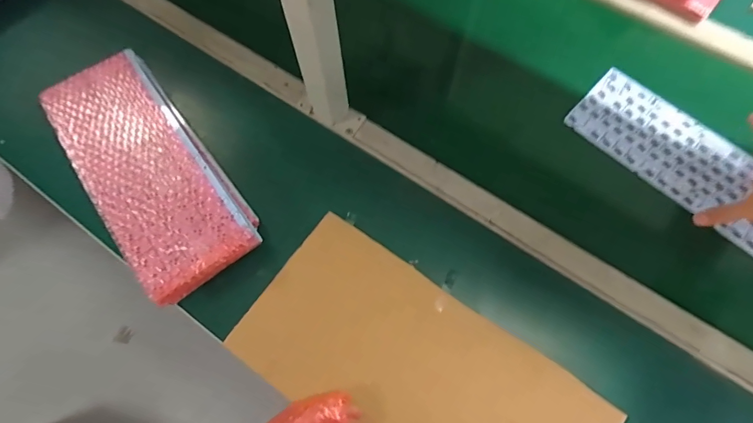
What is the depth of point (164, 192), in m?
0.479
